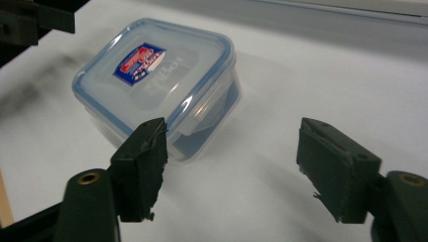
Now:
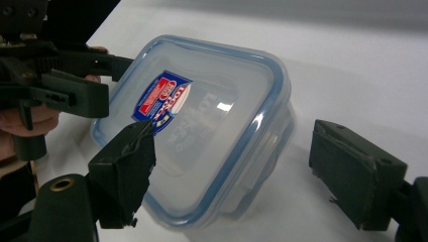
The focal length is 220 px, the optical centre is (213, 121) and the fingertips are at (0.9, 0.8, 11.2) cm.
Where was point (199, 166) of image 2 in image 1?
[166, 103]
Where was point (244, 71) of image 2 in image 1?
[206, 45]
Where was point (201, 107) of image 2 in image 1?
[171, 66]
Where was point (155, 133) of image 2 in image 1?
[133, 84]
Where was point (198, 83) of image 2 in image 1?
[170, 51]
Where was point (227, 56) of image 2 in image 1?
[195, 35]
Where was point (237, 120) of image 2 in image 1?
[195, 75]
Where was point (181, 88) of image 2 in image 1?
[157, 54]
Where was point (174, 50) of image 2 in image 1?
[153, 29]
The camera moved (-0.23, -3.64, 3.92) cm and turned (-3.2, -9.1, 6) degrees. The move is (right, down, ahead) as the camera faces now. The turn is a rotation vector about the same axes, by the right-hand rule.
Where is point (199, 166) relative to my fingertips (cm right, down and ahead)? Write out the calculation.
Match in image 1: (166, 103)
Lens distortion: small
With the camera's turn undone = (166, 103) rotated by (3.2, 9.1, -6) degrees = (199, 94)
Parallax in y = 94 - 166 = -72 px
Pixels from centre = 94 - 121 = -27 px
Depth = (focal length · move down - pixels from centre · move ahead) / parallax = (220 · (-3.64) - (-27) · 3.92) / (-72) = (-800.8 - (-105.84)) / (-72) = -694.96 / (-72) = 9.7 cm
Right of the camera = (x - centre x) · depth / focal length = (199 - 213) · 9.7 / 220 = -0.6 cm
Down from the camera = (y - centre y) · depth / focal length = (166 - 121) · 9.7 / 220 = 2.0 cm
Offset = (right, down, depth) - fingertips = (-0.6, 2.0, 9.7) - (0.9, 0.8, 11.2) = (-1.5, 1.2, -1.5) cm
Between the fingers? yes
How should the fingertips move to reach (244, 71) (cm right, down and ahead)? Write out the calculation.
Match in image 1: (206, 45)
Lens distortion: small
With the camera's turn undone = (206, 45) rotated by (3.2, 9.1, -6) degrees = (232, 30)
Parallax in y = 30 - 71 = -41 px
Pixels from centre = 30 - 121 = -91 px
Depth = (focal length · move down - pixels from centre · move ahead) / parallax = (220 · (-3.64) - (-91) · 3.92) / (-41) = (-800.8 - (-356.72)) / (-41) = -444.08 / (-41) = 10.8 cm
Right of the camera = (x - centre x) · depth / focal length = (244 - 213) · 10.8 / 220 = 1.5 cm
Down from the camera = (y - centre y) · depth / focal length = (71 - 121) · 10.8 / 220 = -2.5 cm
Offset = (right, down, depth) - fingertips = (1.5, -2.5, 10.8) - (0.9, 0.8, 11.2) = (0.6, -3.3, -0.4) cm
Between the fingers? no
